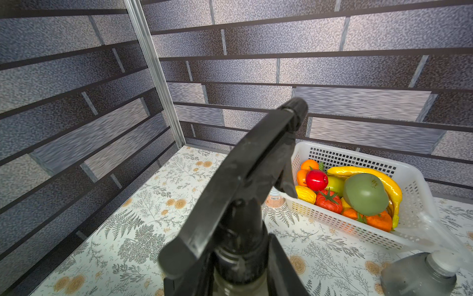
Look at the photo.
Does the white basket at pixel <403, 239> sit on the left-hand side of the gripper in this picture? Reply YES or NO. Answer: NO
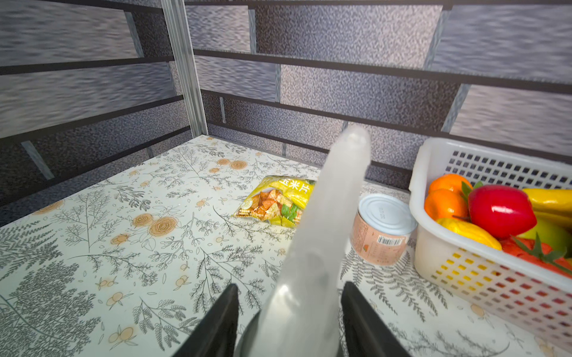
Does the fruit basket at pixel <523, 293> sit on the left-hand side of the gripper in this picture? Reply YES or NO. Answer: NO
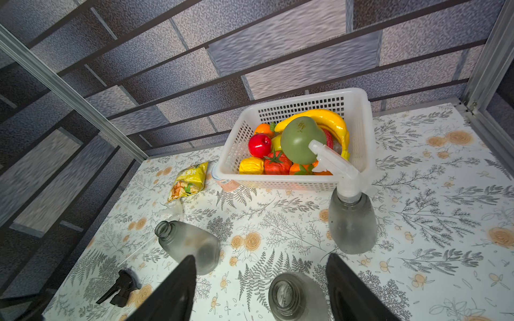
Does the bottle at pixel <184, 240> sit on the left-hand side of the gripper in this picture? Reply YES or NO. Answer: YES
